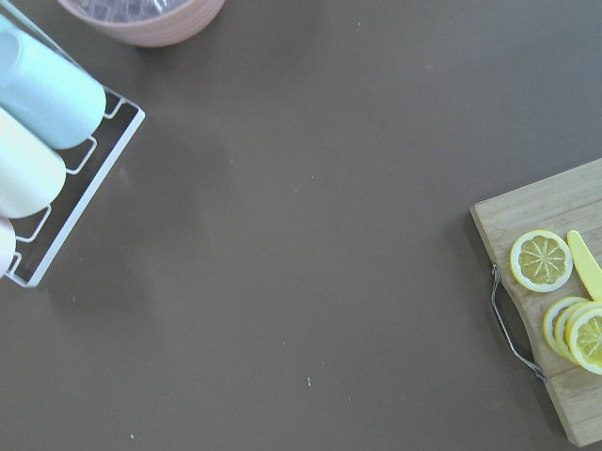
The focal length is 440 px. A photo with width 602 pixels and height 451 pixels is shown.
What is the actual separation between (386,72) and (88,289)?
40.2cm

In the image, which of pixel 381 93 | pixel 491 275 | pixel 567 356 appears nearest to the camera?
pixel 567 356

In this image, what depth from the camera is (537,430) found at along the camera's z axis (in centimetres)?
41.0

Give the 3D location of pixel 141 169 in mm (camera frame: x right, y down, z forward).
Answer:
(-179, -65, 489)

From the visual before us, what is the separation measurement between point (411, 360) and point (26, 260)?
425mm

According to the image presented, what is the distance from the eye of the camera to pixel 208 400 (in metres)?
0.44

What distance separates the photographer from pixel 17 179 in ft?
1.22

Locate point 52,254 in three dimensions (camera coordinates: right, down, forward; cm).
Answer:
(-27.4, 2.9, 48.1)

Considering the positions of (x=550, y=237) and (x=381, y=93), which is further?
(x=381, y=93)

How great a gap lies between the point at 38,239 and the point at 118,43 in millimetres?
246

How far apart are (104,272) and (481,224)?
0.40 m

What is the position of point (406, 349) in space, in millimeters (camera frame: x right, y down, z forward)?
(104, 120, 433)

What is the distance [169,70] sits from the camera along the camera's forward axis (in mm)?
507

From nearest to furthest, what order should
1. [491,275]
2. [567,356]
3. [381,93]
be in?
[567,356], [491,275], [381,93]

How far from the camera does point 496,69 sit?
0.47 metres

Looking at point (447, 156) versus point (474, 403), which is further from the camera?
point (447, 156)

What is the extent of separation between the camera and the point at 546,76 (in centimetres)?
46.9

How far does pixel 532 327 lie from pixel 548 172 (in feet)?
0.53

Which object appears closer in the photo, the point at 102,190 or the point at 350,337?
the point at 350,337

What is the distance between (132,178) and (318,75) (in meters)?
0.24

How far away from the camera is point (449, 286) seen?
44.0 cm

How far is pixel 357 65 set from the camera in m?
0.49

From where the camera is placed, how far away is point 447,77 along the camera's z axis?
18.83 inches
